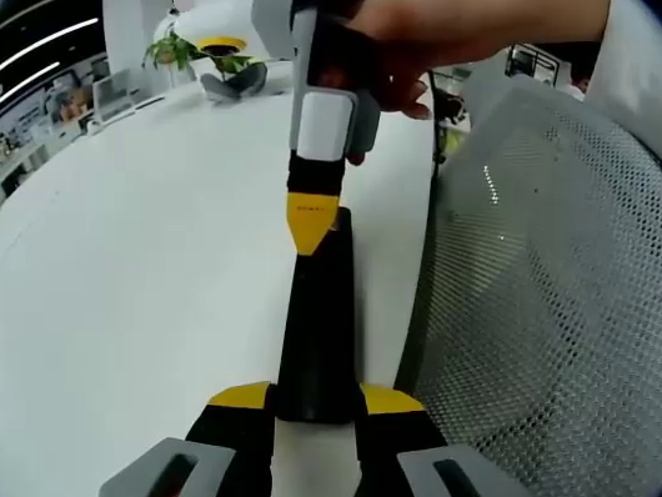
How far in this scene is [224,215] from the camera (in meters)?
0.220

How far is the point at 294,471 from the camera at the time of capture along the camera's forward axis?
0.090 m

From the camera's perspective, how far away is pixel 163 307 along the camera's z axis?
0.494ft

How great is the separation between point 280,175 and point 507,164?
0.220m

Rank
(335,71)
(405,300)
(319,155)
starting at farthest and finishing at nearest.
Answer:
(405,300) → (319,155) → (335,71)

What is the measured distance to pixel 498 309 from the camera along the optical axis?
129 millimetres

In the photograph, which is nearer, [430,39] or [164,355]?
[430,39]

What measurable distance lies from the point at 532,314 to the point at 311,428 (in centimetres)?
12.8

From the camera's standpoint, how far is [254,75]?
541 millimetres

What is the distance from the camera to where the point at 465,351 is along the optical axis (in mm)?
128

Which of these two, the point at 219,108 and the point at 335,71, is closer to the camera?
the point at 335,71

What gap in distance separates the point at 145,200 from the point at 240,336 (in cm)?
21.4

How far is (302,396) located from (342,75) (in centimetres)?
14.0

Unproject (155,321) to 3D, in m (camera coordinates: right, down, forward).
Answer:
(-0.116, 0.048, 0.142)

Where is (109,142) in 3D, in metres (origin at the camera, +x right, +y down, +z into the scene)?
(-0.519, -0.255, 0.421)

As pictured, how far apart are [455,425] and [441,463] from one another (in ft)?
0.216

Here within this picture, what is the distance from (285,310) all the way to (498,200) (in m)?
0.174

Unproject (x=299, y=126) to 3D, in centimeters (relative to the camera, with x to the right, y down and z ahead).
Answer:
(-1.3, -5.3, 10.6)

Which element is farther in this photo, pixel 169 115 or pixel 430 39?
pixel 169 115

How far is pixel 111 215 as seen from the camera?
224mm

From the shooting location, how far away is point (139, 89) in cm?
182.5

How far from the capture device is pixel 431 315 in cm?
16.3

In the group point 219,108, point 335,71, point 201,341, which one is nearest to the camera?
point 335,71
